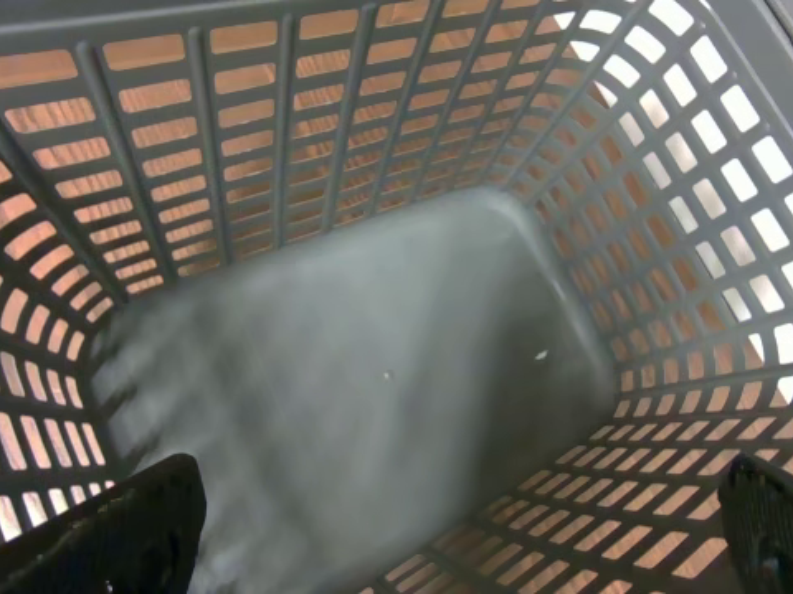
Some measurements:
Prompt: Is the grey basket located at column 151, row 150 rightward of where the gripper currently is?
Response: nope

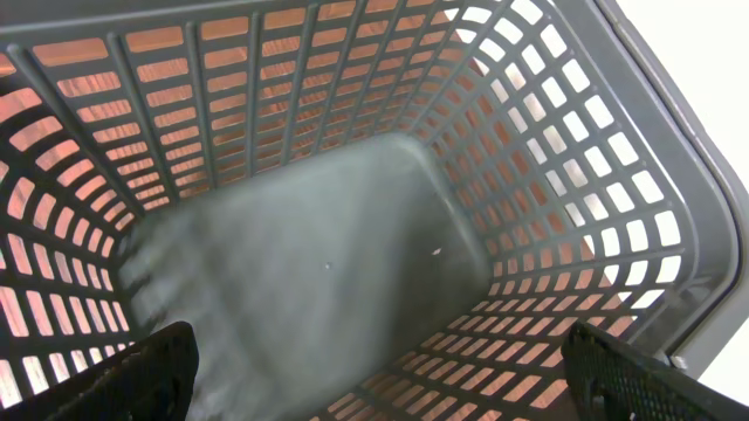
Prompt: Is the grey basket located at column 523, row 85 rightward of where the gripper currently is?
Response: yep

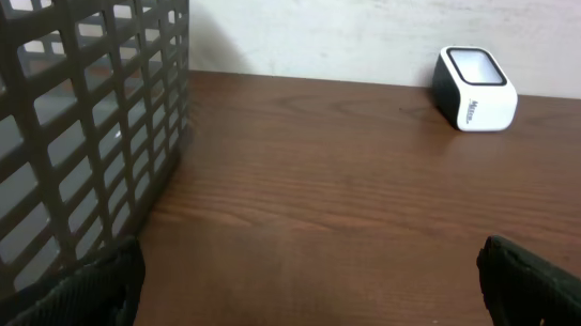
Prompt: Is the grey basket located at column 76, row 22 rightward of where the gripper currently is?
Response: nope

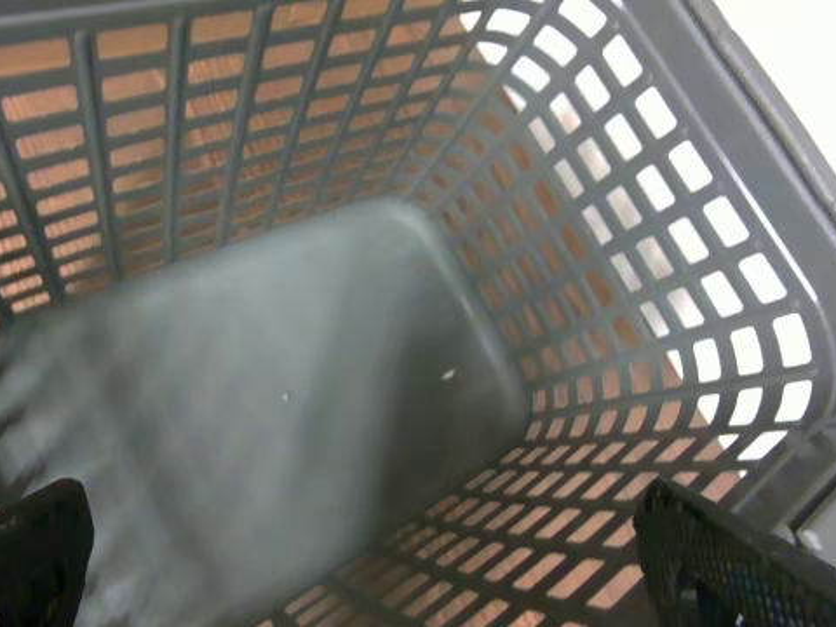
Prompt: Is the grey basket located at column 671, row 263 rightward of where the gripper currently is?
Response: yep

